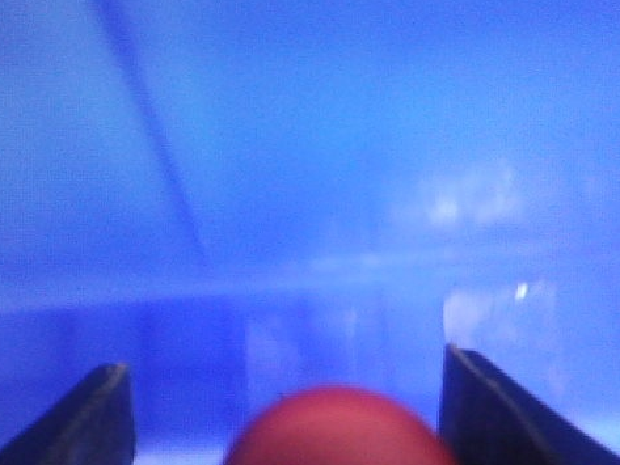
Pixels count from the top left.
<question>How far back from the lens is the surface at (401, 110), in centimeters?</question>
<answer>~12.0 cm</answer>
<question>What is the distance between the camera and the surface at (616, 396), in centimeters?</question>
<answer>~18.3 cm</answer>
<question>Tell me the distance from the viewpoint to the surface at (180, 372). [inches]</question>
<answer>~7.1 in</answer>
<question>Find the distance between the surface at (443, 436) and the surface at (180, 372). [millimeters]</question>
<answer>~88 mm</answer>
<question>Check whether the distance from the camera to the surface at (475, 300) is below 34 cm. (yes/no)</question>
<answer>yes</answer>
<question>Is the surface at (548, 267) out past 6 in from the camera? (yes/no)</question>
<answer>yes</answer>
